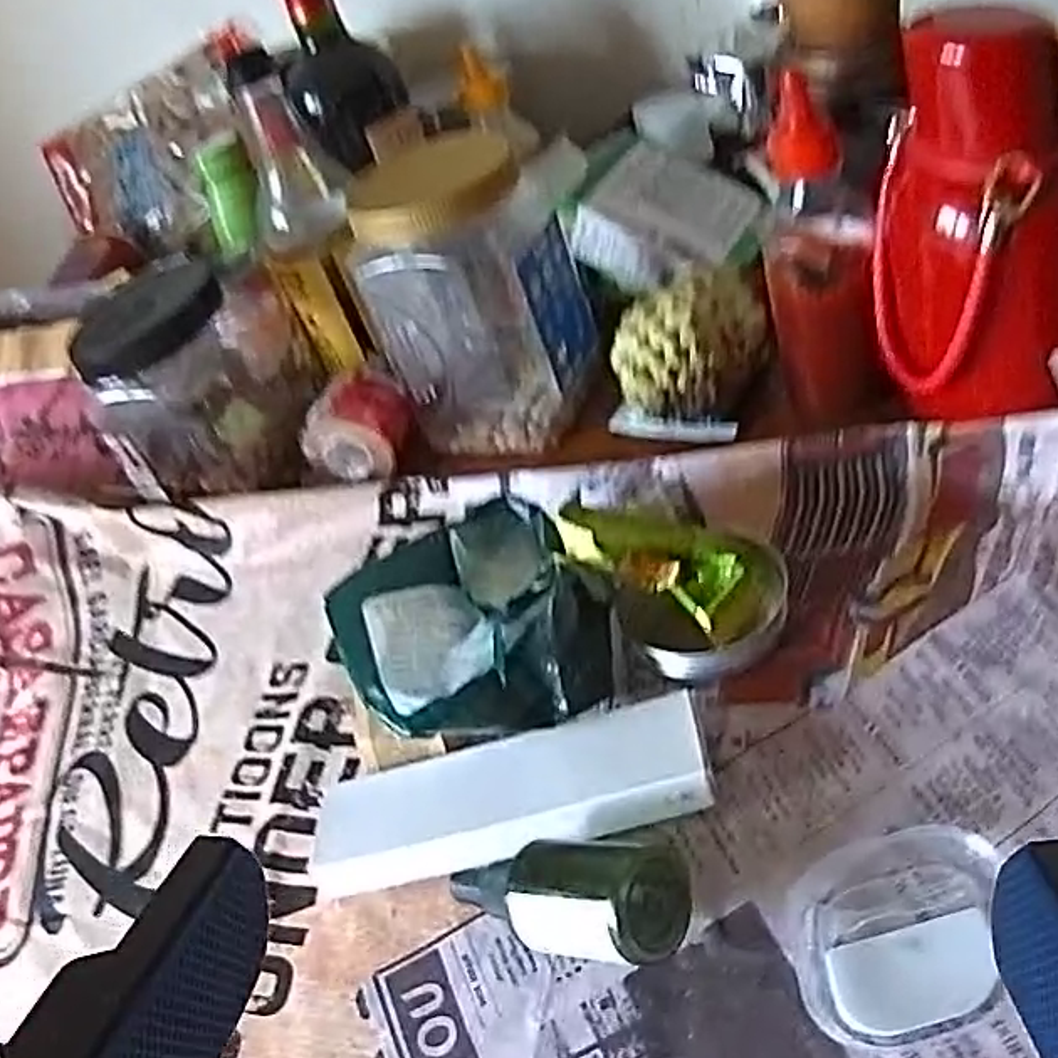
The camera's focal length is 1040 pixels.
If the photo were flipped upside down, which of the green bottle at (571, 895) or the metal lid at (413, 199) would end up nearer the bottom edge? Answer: the metal lid
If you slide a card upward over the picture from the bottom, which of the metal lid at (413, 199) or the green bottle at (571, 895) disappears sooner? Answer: the green bottle
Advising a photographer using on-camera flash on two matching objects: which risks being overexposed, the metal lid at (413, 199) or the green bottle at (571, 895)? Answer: the green bottle
